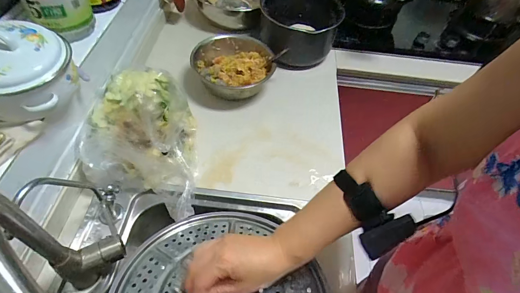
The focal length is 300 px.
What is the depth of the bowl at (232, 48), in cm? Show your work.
Opposite edges: (190, 65), (276, 65)
True size ≈ 23.3 cm
Size in pixels = 276 - 190 = 86 px
Distance from the camera = focal length × true size / size in pixels = 300 × 23.3 / 86 = 81.3 cm
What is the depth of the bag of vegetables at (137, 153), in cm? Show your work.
Opposite edges: (171, 75), (172, 218)
True size ≈ 30.5 cm
Size in pixels = √((172 - 171)² + (218 - 75)²) = 143 px
Distance from the camera = focal length × true size / size in pixels = 300 × 30.5 / 143 = 64.0 cm
